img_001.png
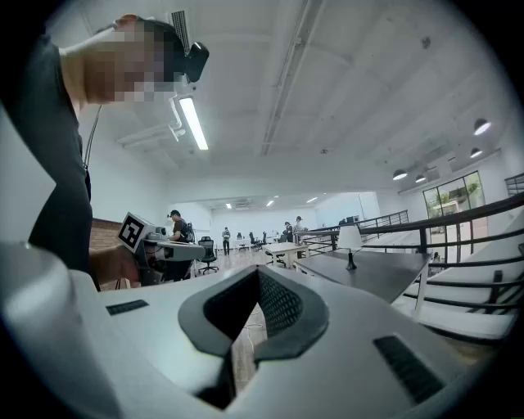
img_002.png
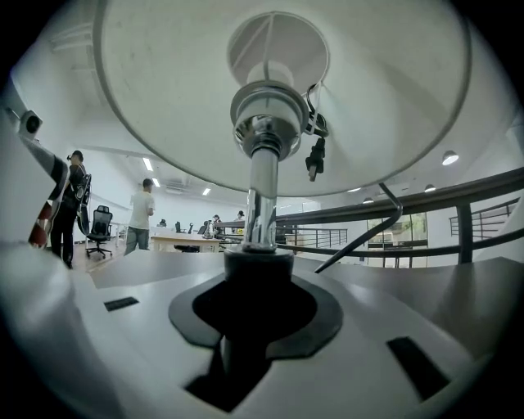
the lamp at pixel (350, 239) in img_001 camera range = 0.9 m
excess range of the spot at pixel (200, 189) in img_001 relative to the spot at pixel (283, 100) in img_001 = 1.3 m
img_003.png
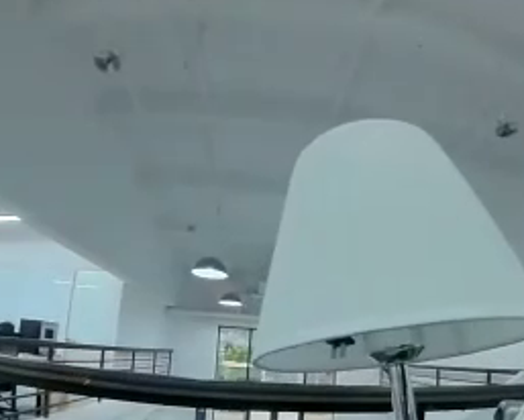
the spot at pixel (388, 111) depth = 3.4 m
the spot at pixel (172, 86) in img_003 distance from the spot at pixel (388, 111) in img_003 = 2.3 m
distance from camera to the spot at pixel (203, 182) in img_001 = 3.3 m
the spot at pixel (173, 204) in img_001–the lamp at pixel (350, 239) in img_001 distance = 3.9 m
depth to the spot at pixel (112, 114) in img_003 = 3.8 m
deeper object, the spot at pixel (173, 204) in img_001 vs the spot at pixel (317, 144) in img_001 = The spot at pixel (317, 144) in img_001
